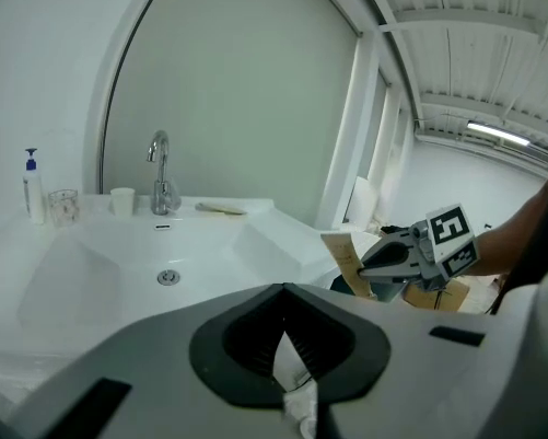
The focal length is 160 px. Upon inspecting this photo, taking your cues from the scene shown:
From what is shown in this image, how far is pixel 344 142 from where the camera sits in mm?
1296

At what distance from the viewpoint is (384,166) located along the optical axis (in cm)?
187.8

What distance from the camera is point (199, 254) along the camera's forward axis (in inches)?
21.91

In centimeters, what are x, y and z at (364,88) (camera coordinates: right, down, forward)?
(80.3, -113.7, 106.9)

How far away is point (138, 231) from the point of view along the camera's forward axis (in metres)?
0.417

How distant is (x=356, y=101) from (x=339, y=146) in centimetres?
44.6

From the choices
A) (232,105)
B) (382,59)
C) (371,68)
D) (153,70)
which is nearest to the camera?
(153,70)

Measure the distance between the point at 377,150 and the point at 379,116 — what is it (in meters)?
0.464

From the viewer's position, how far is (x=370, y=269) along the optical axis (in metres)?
0.253

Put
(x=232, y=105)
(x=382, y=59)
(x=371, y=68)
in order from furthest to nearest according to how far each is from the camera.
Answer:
1. (x=382, y=59)
2. (x=371, y=68)
3. (x=232, y=105)

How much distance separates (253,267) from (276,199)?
65.5cm

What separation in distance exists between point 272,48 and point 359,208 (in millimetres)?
2141

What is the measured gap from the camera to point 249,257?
0.579m

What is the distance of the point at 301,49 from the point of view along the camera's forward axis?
2.411 feet

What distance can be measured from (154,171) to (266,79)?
743 mm

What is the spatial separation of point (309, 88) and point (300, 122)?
10.19 inches

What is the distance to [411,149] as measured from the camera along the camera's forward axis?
2792mm

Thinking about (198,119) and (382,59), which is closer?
(198,119)

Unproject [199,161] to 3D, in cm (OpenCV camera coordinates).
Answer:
(-35.3, -26.7, 71.1)

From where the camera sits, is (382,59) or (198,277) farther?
(382,59)

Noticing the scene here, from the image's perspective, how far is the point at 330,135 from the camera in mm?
1245

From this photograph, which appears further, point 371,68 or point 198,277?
point 371,68

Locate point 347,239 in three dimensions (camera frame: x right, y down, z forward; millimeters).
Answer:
(105, 30, 228)
